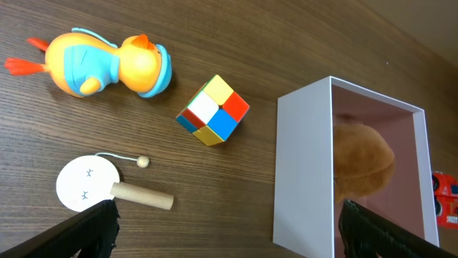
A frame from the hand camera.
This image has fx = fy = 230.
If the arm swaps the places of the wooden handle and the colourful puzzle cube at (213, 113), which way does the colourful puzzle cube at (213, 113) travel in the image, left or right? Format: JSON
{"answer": "left"}
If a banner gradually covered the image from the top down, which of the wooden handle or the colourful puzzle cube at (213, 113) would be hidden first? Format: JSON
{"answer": "the colourful puzzle cube"}
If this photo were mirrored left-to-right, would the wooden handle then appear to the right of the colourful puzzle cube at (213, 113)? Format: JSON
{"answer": "yes"}
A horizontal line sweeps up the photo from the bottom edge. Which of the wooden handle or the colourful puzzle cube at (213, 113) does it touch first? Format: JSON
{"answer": "the wooden handle"}
